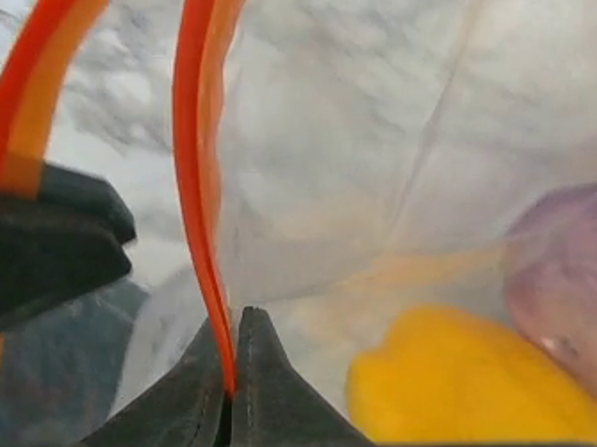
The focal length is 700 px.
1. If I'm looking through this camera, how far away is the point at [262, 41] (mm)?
The depth is 387 mm.
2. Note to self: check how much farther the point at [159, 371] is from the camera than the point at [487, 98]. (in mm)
96 mm, approximately.
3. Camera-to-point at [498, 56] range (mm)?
Approximately 329 mm.
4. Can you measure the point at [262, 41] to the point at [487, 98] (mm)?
They're about 128 mm apart.
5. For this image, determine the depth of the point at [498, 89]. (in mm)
Its depth is about 331 mm.
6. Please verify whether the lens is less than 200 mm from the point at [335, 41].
no
